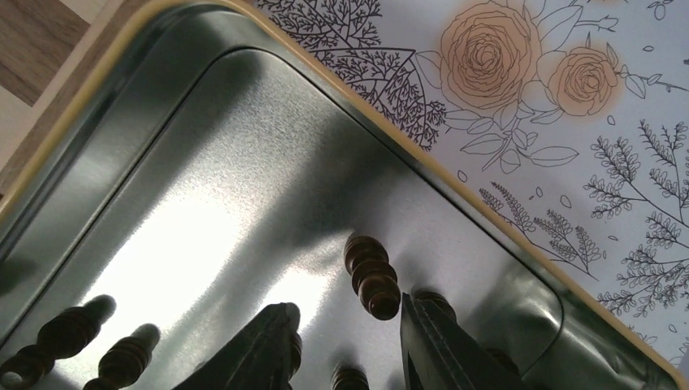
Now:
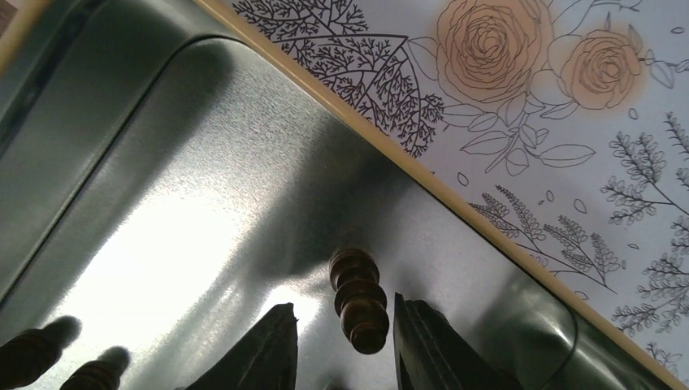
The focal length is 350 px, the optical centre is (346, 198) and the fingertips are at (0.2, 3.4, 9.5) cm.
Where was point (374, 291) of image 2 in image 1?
[385, 268]
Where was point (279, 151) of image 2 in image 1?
[301, 149]
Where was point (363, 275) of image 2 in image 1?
[374, 257]
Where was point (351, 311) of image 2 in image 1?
[368, 285]
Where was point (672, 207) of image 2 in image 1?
[646, 203]
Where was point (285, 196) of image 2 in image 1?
[306, 188]
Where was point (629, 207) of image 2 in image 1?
[608, 203]
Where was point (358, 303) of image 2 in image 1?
[373, 279]
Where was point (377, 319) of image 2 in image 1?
[391, 290]
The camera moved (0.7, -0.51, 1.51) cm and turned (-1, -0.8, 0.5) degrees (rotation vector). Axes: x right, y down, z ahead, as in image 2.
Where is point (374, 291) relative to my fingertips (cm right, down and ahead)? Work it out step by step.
In image 1: (385, 268)
Lens distortion: small
Corrected for the turn = (385, 268) rotated by (1, 0.8, -0.5) degrees = (390, 261)
Shift in y = 261 - 291 = -30 px
Pixels from centre = 261 - 198 = 63 px
Depth = (focal length * move down - pixels from centre * move ahead) / shift = (350 * (-0.51) - 63 * 1.51) / (-30) = (-178.5 - 95.13) / (-30) = -273.63 / (-30) = 9.1 cm
Right of the camera = (x - centre x) * depth / focal length = (374 - 346) * 9.1 / 350 = 0.7 cm
Down from the camera = (y - centre y) * depth / focal length = (291 - 198) * 9.1 / 350 = 2.4 cm
Offset = (right, down, depth) - fingertips = (0.7, 2.4, 9.1) - (0.2, 3.4, 9.5) = (0.5, -1.0, -0.4) cm
Between the fingers? maybe
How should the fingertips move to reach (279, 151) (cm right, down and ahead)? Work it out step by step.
In image 1: (301, 149)
Lens distortion: small
Corrected for the turn = (301, 149) rotated by (1, 0.8, -0.5) degrees = (305, 143)
Shift in x = 305 - 279 = 26 px
Pixels from centre = 305 - 346 = -41 px
Depth = (focal length * move right - pixels from centre * move ahead) / shift = (350 * 0.7 - (-41) * 1.51) / 26 = (245 - (-61.91)) / 26 = 306.91 / 26 = 11.8 cm
Right of the camera = (x - centre x) * depth / focal length = (279 - 346) * 11.8 / 350 = -2.3 cm
Down from the camera = (y - centre y) * depth / focal length = (151 - 198) * 11.8 / 350 = -1.6 cm
Offset = (right, down, depth) - fingertips = (-2.3, -1.6, 11.8) - (0.2, 3.4, 9.5) = (-2.5, -5.0, 2.3) cm
Between the fingers? no
